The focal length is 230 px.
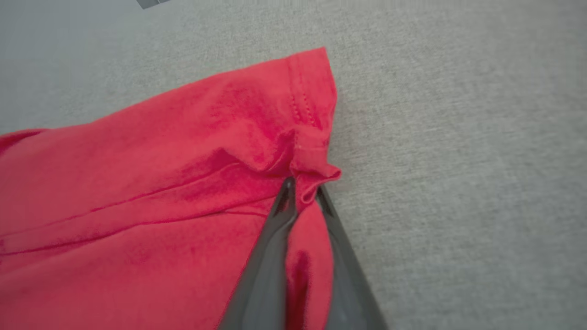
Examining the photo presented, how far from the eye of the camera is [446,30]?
13.6 cm

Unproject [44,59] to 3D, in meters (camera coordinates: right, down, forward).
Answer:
(-0.259, -0.110, 0.221)

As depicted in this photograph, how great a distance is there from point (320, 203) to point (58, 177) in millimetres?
147

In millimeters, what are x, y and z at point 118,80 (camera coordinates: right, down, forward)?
(-132, -63, 167)

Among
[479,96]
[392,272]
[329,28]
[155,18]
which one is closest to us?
[392,272]

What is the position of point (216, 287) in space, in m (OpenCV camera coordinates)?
(-0.030, 0.048, 0.087)

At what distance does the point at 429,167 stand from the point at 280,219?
0.226 ft

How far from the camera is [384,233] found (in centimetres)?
9.0

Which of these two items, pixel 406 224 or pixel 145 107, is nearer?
pixel 406 224

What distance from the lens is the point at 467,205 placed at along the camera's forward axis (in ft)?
0.295

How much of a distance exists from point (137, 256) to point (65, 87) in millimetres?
179

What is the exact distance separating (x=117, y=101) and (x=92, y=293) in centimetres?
12.2

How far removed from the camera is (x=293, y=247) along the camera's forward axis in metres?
0.070

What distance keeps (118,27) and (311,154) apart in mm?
262

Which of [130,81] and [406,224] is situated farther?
[130,81]

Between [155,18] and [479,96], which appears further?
[155,18]

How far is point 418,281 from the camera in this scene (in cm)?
8.2

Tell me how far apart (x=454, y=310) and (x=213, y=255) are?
3.59 inches

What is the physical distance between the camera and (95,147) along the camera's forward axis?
0.414 ft

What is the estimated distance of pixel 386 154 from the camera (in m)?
0.104

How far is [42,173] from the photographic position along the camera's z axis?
0.124 meters

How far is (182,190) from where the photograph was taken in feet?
0.353

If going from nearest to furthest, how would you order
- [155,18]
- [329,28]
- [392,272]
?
[392,272] < [329,28] < [155,18]
